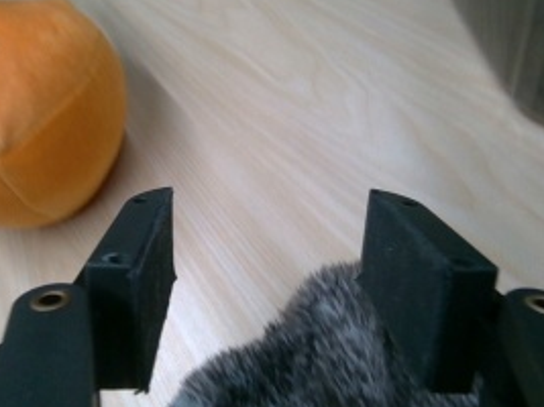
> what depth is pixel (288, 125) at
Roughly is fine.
Approximately 10 inches.
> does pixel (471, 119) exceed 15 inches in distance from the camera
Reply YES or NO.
NO.
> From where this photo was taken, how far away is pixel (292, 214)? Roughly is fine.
Approximately 8 inches.
